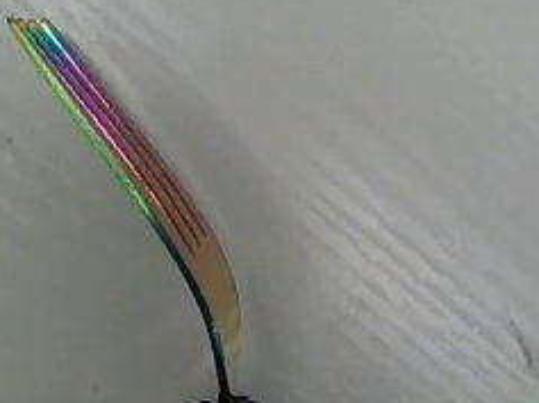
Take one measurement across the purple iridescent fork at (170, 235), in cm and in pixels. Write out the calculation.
Physical span ≈ 5.9 cm
Edge pixels: (53, 26), (236, 351)
Span in pixels = √((236 − 53)² + (351 − 26)²) = 373 px
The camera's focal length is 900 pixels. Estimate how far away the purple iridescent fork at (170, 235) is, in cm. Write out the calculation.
Depth = focal length × physical span / span in pixels = 900 × 5.9 / 373 = 14.2 cm
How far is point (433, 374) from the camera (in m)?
0.154
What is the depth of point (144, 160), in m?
0.142
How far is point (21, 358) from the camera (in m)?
0.149
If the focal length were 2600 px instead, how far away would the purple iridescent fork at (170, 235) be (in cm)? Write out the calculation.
Depth = focal length × physical span / span in pixels = 2600 × 5.9 / 373 = 41.1 cm
